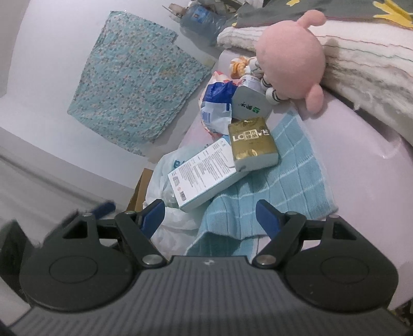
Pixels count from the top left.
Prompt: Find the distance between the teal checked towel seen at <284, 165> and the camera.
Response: About 8 inches.

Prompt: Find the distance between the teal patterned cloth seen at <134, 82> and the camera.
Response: About 68 inches.

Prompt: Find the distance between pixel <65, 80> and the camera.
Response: About 61 inches.

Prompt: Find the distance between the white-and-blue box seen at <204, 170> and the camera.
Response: About 11 inches.

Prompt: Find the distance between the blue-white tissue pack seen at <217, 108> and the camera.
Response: About 11 inches.

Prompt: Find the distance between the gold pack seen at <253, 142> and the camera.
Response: About 9 inches.

